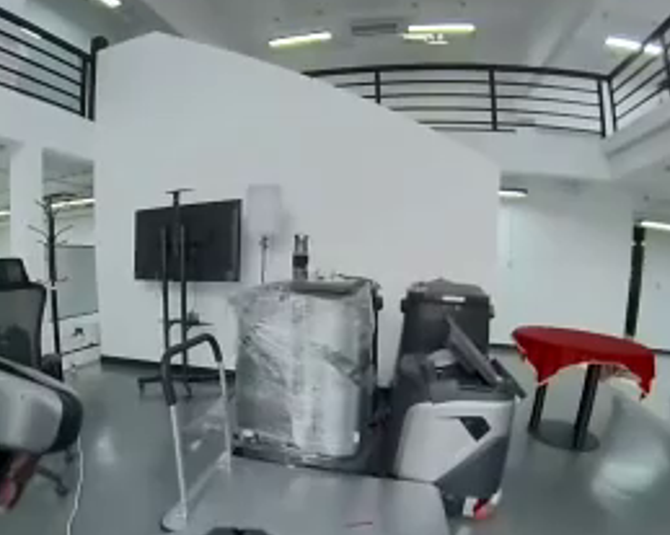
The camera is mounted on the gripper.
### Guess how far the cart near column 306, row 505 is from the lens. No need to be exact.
The cart near column 306, row 505 sits about 139 centimeters away.

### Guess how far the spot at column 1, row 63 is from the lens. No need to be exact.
The spot at column 1, row 63 sits about 271 centimeters away.

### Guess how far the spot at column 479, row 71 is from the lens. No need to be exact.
The spot at column 479, row 71 sits about 457 centimeters away.

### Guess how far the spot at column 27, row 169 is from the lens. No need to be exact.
The spot at column 27, row 169 sits about 284 centimeters away.

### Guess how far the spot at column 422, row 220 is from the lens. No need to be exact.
The spot at column 422, row 220 sits about 316 centimeters away.

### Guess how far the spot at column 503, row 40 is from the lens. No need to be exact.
The spot at column 503, row 40 sits about 704 centimeters away.

